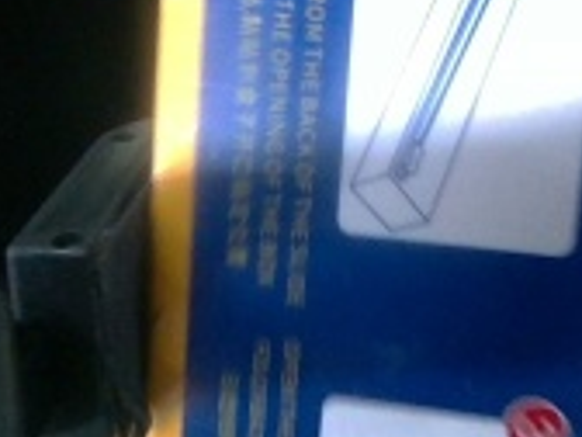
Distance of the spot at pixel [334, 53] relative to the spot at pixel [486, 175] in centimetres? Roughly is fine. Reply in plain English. Somewhere around 2 cm.
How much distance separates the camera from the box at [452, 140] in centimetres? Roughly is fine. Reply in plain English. Estimated at 8 cm.
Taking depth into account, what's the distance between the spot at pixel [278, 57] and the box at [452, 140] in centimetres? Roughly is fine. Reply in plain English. Roughly 2 cm in a straight line.
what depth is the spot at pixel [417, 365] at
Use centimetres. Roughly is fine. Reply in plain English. Depth: 8 cm.
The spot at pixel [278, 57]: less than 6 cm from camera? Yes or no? no
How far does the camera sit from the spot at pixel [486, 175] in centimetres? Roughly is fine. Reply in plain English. It's 8 cm away.
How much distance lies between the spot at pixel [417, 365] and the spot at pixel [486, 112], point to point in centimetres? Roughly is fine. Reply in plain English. Roughly 3 cm in a straight line.
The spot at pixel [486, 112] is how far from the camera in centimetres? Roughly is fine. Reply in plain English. It's 8 cm away.
